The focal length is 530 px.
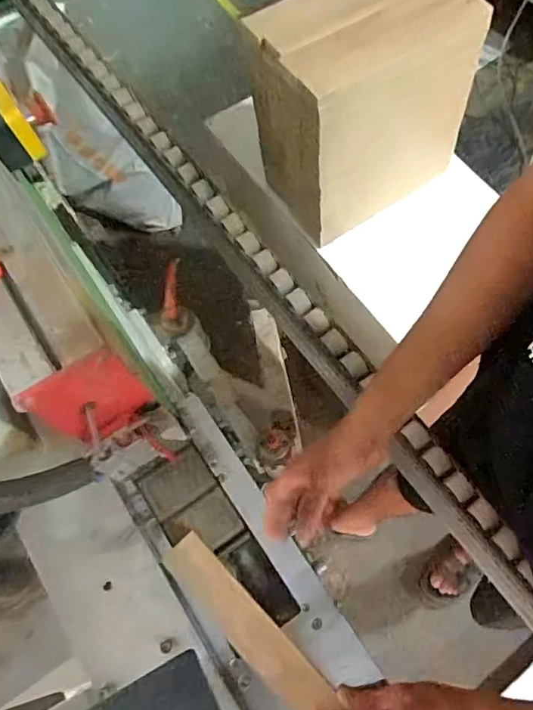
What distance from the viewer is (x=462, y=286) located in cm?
51.2

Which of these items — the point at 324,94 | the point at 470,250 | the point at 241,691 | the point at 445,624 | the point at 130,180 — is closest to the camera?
the point at 470,250

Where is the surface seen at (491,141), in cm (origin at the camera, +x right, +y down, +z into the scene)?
(81.9, -76.9, 185.3)

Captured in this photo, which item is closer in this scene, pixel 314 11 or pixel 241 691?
pixel 241 691

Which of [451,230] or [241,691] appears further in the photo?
[451,230]

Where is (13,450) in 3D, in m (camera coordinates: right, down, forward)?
(-0.317, 0.126, 0.747)

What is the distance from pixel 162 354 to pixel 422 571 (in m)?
0.942

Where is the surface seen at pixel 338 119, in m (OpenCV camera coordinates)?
(0.104, -0.318, 0.734)

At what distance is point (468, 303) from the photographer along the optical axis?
0.515 meters

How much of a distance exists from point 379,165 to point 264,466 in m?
0.519

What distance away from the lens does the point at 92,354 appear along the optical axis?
0.473 metres

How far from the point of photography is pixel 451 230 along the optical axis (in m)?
1.025

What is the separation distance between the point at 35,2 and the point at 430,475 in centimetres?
122.1

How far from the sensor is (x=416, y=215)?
3.293ft

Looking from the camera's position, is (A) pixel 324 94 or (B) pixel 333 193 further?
(B) pixel 333 193

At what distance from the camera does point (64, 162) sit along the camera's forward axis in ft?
5.793

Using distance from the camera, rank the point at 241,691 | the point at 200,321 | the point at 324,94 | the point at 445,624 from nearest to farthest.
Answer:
the point at 241,691 → the point at 324,94 → the point at 200,321 → the point at 445,624

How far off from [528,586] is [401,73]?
675 millimetres

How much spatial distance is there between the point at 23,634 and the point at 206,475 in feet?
1.833

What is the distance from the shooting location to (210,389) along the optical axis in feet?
2.936

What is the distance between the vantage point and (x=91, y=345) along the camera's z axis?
18.71 inches

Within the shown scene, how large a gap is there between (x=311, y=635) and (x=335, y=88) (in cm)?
65.4

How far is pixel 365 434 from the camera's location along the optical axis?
1.771 ft
